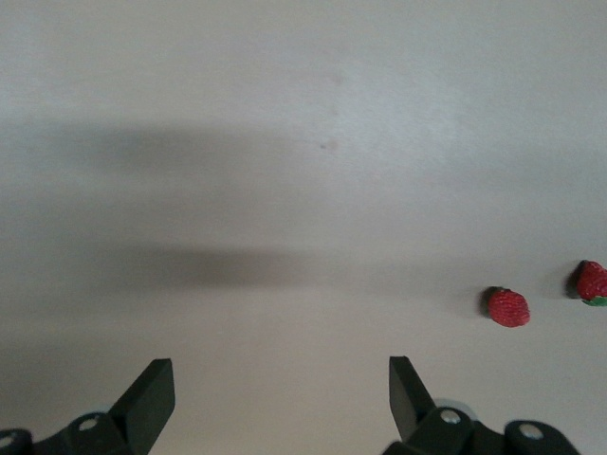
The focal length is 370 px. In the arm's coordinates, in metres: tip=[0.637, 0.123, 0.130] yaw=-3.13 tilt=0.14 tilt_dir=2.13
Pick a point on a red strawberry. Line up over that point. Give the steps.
Red strawberry: pixel (506, 305)
Spot straight below the gripper: (278, 265)
Offset right in the picture ≈ 0.187 m
Offset up in the picture ≈ -0.037 m
Picture right, in the arm's axes = (cos(yaw), sin(yaw)) = (cos(-3.13), sin(-3.13)) = (-1.000, -0.012)
Picture up, in the arm's axes = (-sin(yaw), cos(yaw)) = (0.012, -1.000)
Move = offset right × picture right + offset up × picture up = 0.187 × (-1.000, -0.012) + (-0.037) × (0.012, -1.000) = (-0.187, 0.035) m
Target = tip + move = (0.637, 0.123) + (-0.187, 0.035) = (0.450, 0.158) m
Distance to move = √((-0.187)² + 0.035²) = 0.190 m
Lined up to begin with (within 0.02 m)? 0.190 ≥ 0.02, so no
